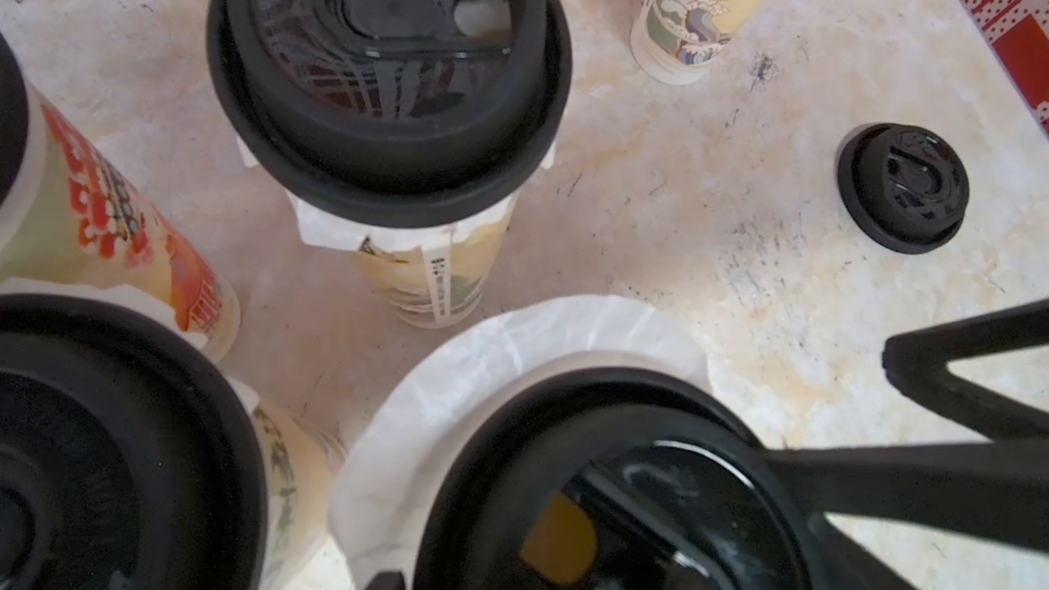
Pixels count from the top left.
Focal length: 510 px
the black round plastic lid near (900, 171) depth from viewpoint:
34.1 cm.
estimated width of the black round plastic lid near (900, 171):
8.5 cm.
